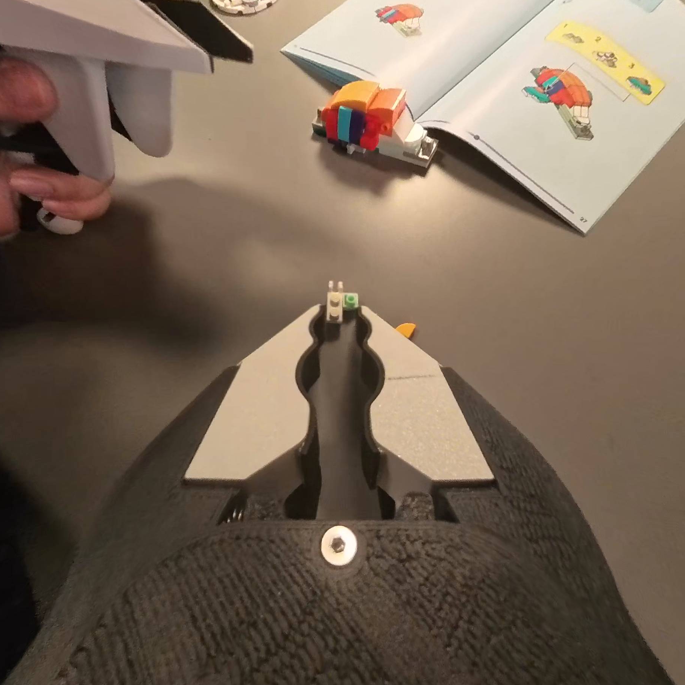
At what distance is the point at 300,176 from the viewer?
188 mm

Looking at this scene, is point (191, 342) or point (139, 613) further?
point (191, 342)

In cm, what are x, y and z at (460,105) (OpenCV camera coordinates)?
(7.2, -14.4, 18.1)

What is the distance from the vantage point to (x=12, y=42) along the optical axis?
9.1cm

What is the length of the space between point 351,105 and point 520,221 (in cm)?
11.5

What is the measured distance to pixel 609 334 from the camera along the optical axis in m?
0.146

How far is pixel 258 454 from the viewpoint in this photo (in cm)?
7.0

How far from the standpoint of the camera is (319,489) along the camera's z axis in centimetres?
13.6

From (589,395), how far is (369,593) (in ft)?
0.469

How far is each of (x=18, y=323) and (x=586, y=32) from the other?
1.246 ft

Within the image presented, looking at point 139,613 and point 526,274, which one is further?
point 526,274

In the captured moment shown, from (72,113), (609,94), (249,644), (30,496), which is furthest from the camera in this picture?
(609,94)

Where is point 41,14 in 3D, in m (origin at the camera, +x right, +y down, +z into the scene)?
(-0.089, -0.097, 0.087)

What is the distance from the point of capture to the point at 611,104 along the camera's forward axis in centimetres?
17.4

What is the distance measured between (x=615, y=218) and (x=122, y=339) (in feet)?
0.904

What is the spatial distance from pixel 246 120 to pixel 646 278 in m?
0.256

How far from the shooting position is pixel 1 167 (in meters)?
0.147

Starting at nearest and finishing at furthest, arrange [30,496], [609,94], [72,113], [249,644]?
[249,644] < [72,113] < [30,496] < [609,94]

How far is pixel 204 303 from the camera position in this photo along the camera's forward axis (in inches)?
6.60

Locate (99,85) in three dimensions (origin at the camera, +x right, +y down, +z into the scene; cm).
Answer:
(-8.7, -9.2, 10.6)

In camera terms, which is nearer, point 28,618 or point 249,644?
point 249,644

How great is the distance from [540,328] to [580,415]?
0.042 m

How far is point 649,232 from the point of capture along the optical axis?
0.520ft
